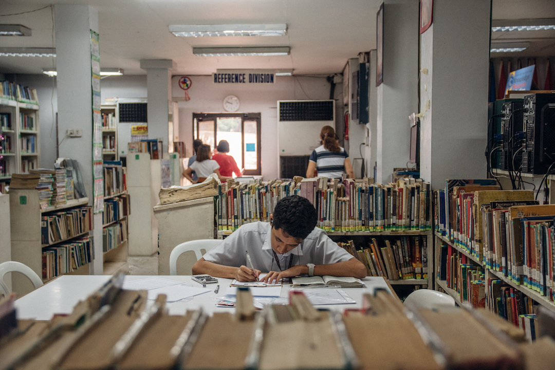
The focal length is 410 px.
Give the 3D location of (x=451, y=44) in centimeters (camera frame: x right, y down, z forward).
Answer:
(141, -113, 332)

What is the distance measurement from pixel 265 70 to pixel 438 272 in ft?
18.1

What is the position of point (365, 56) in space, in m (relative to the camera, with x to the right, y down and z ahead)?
(1.59, -2.33, 7.50)

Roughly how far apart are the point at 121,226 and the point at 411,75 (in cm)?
445

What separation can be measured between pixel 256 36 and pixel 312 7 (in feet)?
4.59

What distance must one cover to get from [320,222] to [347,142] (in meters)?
6.24

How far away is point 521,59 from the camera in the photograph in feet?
25.1

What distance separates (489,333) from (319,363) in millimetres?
347

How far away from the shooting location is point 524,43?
6.63 metres

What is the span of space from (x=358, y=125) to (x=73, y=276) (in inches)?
264

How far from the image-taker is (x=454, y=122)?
3.36 metres

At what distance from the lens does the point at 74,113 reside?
187 inches

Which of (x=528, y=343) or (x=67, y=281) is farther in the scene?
(x=67, y=281)

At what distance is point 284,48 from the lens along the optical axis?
23.2 feet

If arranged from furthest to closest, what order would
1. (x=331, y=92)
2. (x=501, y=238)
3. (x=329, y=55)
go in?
1. (x=331, y=92)
2. (x=329, y=55)
3. (x=501, y=238)

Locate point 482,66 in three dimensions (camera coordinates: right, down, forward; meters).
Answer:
(1.65, -0.96, 3.32)

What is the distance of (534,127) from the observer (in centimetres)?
251

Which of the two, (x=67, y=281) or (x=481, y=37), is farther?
(x=481, y=37)

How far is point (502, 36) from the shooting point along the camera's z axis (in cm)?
632

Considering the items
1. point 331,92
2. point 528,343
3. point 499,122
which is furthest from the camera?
point 331,92

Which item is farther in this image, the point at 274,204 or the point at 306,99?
the point at 306,99

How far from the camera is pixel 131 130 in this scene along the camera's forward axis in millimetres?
9648

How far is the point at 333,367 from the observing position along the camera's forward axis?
2.20 ft
